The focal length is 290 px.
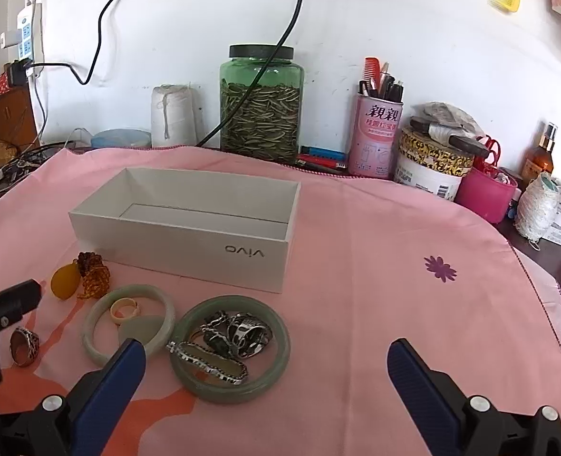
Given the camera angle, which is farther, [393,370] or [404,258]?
[404,258]

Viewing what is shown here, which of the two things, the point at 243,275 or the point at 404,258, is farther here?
the point at 404,258

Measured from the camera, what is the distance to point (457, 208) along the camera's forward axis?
31.9cm

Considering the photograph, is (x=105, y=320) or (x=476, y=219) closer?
(x=105, y=320)

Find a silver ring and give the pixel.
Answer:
[25, 346]

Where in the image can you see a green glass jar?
(261, 104)

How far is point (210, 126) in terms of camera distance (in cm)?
46.1

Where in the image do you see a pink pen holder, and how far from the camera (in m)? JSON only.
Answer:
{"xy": [377, 139], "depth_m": 0.356}

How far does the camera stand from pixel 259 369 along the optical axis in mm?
156

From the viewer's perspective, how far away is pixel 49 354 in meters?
0.14

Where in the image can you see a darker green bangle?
(230, 348)

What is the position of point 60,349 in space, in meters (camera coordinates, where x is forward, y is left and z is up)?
(0.144, 0.149, -0.078)

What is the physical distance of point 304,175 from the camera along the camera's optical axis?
35.2 centimetres

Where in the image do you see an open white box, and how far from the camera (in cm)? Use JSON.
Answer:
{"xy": [191, 234], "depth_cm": 19.2}

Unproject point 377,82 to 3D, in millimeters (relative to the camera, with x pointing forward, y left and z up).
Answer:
(355, -135, 203)

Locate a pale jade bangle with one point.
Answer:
(123, 315)

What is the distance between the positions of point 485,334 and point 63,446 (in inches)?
10.26

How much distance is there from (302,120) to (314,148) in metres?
0.05

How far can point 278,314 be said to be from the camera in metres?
0.19

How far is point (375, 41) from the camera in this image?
0.34 metres

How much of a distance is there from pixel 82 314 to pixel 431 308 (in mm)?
268

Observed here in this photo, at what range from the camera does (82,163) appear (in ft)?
1.22

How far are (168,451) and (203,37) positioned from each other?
50.0cm
